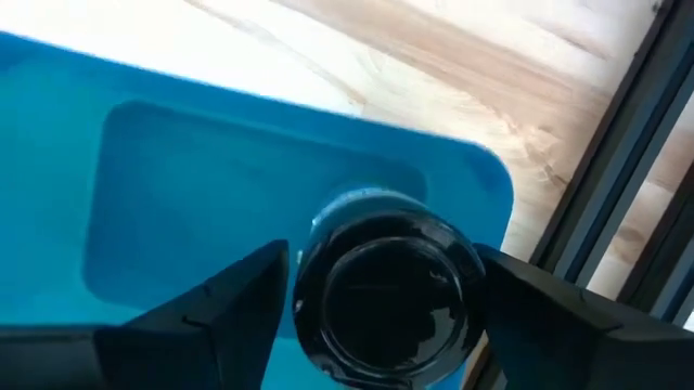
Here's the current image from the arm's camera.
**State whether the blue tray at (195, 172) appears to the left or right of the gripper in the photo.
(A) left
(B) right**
A

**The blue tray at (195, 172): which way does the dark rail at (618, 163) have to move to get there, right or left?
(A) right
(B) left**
B

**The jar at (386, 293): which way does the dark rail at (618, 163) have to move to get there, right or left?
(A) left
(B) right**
A

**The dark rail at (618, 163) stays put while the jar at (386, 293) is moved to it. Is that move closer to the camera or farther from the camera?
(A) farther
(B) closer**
A

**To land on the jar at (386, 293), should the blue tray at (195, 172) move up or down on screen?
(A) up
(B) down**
B

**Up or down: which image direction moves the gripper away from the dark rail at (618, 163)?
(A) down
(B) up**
A

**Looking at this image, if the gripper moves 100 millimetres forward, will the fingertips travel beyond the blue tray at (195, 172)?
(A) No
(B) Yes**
B

